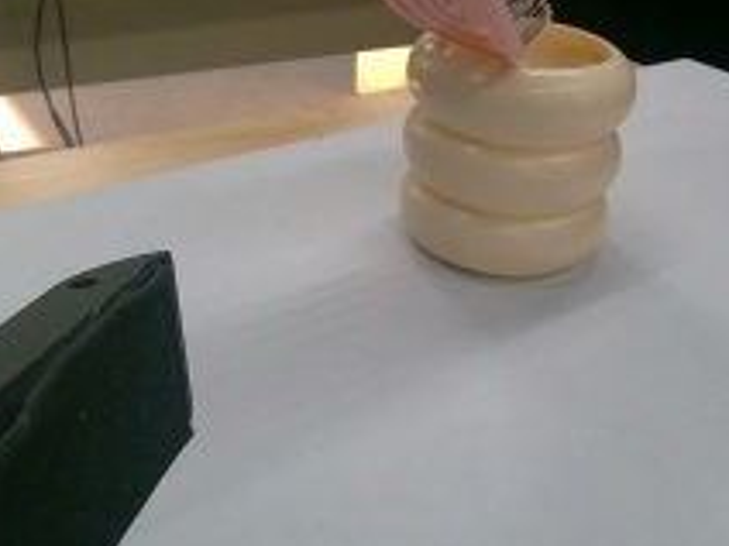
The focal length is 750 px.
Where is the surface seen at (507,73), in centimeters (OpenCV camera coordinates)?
(5.8, -8.1, 29.5)

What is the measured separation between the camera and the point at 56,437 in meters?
0.072

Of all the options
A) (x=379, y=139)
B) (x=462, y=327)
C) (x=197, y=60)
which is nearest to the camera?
(x=462, y=327)

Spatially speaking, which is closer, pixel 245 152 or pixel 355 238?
pixel 355 238

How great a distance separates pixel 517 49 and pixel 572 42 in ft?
0.284

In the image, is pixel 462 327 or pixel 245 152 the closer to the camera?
pixel 462 327

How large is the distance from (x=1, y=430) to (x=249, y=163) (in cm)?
38.9

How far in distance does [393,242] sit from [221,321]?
9.7cm

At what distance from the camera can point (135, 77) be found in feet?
5.212

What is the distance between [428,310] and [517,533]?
0.394 ft

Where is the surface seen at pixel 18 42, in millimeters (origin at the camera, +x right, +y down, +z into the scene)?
(-618, -420, 1452)

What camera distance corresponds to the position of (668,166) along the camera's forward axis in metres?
0.460

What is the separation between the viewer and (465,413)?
0.273 metres

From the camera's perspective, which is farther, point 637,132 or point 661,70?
point 661,70

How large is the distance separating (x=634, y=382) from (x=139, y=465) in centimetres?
24.0

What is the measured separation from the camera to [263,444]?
0.859ft

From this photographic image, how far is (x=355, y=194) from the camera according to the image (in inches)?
16.46

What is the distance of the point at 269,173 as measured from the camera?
1.435ft

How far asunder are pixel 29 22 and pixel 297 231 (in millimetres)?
1277

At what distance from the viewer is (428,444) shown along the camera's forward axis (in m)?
0.260

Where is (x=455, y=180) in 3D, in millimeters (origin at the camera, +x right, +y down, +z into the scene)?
(41, -40, 323)

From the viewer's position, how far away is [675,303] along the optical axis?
1.092 ft

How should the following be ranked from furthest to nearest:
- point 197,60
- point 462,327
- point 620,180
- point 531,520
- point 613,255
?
point 197,60 → point 620,180 → point 613,255 → point 462,327 → point 531,520
